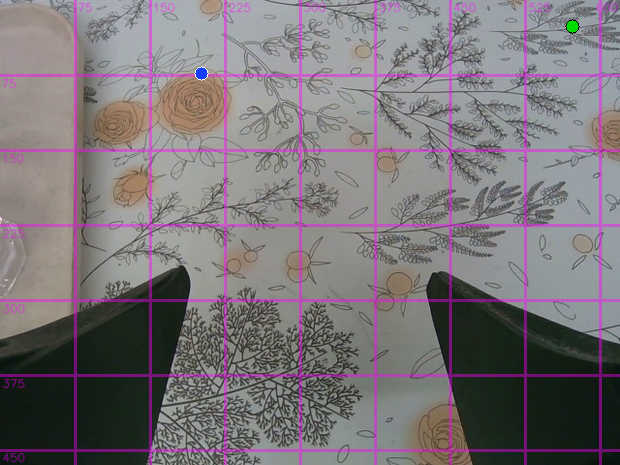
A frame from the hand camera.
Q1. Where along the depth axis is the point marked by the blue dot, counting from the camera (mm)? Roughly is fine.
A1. 209 millimeters

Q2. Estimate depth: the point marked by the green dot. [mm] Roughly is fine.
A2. 213 millimeters

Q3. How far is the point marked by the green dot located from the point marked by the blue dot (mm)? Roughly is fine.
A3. 210 millimeters

